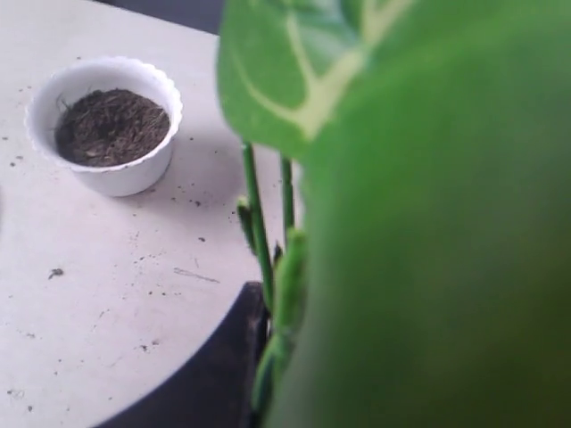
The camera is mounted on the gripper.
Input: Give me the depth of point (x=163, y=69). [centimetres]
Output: 50.3cm.
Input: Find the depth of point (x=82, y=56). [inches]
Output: 19.7in.
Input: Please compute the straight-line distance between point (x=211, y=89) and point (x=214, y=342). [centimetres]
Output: 44.3cm.
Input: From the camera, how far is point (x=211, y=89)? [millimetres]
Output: 497mm.
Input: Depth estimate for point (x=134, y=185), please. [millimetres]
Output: 393mm.
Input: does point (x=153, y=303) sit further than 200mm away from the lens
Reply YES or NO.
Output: YES.
